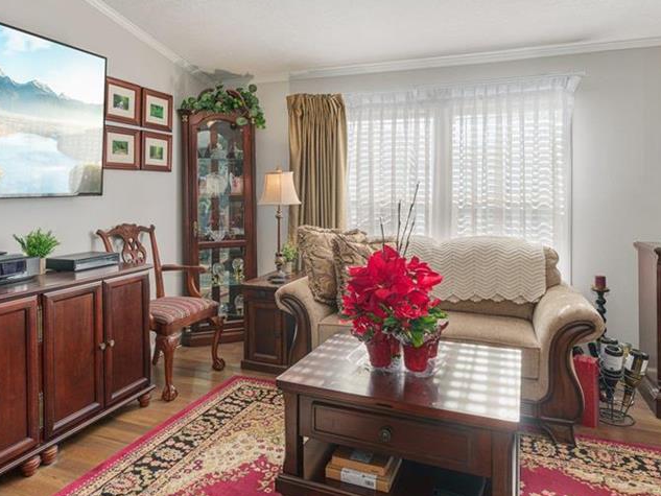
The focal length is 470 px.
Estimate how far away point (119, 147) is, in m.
3.193
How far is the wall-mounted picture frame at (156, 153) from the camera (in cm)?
337.0
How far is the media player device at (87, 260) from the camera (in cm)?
266.7
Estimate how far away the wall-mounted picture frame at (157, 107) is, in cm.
337.2
